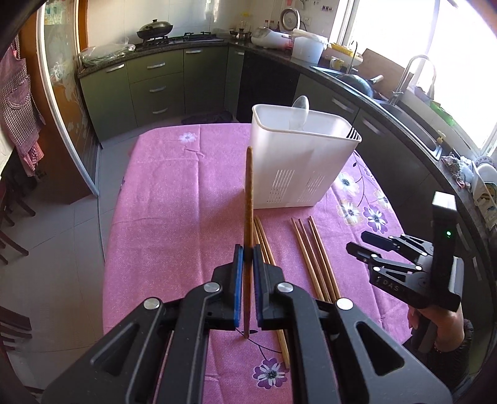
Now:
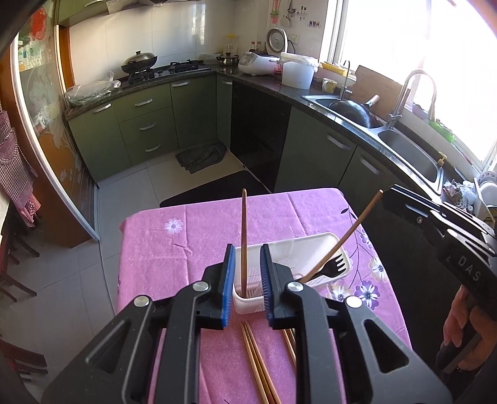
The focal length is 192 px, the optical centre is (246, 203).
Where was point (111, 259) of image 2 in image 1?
[108, 213]
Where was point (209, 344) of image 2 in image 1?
[214, 239]
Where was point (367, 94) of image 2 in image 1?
[372, 73]
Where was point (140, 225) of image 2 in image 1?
[154, 137]
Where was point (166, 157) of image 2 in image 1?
[171, 121]
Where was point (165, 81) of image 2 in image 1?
[178, 47]
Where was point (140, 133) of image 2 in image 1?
[149, 95]
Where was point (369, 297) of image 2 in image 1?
[377, 221]
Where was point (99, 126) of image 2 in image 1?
[110, 85]
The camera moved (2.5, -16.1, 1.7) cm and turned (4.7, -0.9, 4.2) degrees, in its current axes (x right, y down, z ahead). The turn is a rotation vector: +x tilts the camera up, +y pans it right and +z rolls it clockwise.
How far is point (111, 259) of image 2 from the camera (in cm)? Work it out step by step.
In image 1: (108, 213)
Lens distortion: too large to triangulate
Depth ~ 101.6 cm
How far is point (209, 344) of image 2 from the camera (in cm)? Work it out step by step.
In image 1: (214, 239)
Lens distortion: too large to triangulate
Depth ~ 25.7 cm
